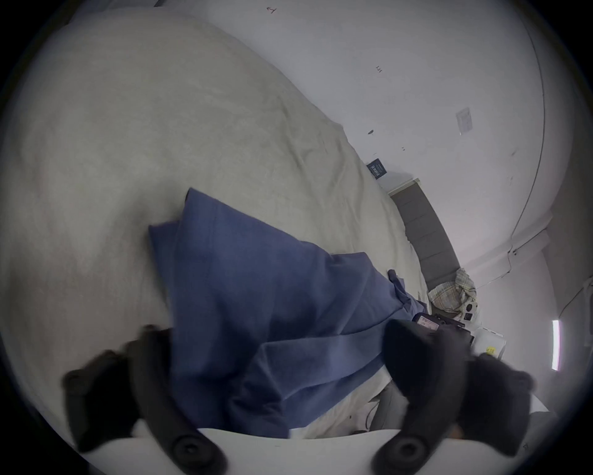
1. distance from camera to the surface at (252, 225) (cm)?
I'd say 11.1 centimeters.
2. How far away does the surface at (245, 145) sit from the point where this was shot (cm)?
Maybe 16.3 centimeters.
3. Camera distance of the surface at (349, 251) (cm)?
Approximately 25.7 centimeters.
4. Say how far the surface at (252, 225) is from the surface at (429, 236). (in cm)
Roughly 127.7 centimeters in a straight line.
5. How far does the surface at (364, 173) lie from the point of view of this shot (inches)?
Its depth is about 29.8 inches.
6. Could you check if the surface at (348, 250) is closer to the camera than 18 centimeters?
no
